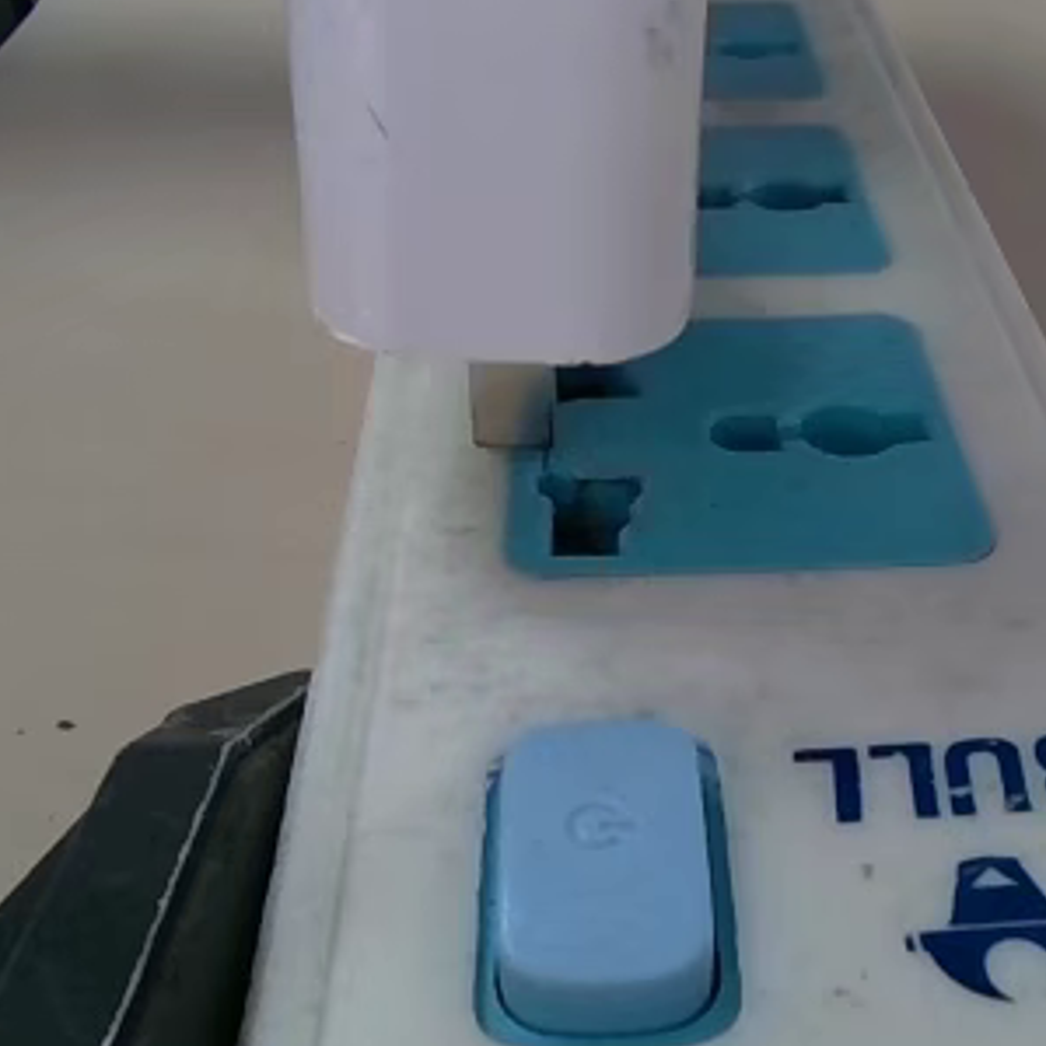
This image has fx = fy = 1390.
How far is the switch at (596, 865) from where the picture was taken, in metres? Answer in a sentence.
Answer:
The distance between the lens and the switch at (596, 865) is 0.069 m.
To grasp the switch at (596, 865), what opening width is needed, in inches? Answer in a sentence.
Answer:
The true width of the switch at (596, 865) is 0.4 in.
